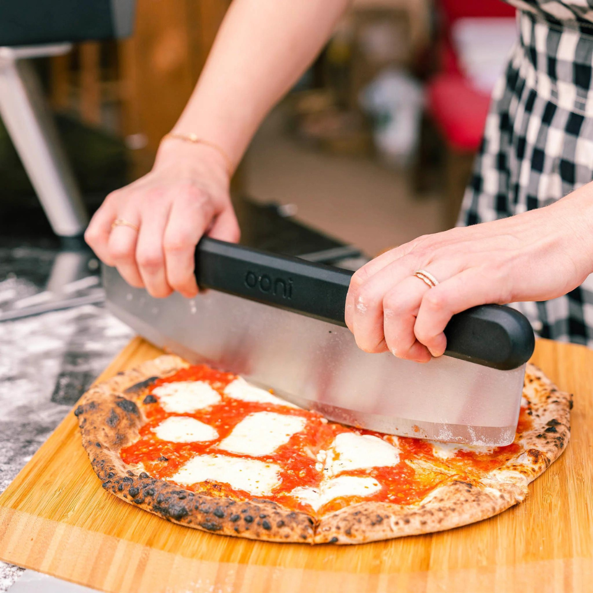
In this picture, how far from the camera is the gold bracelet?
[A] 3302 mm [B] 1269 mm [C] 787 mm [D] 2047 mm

C

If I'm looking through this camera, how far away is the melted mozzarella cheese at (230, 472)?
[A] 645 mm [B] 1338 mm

A

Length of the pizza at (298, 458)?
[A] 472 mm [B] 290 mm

B

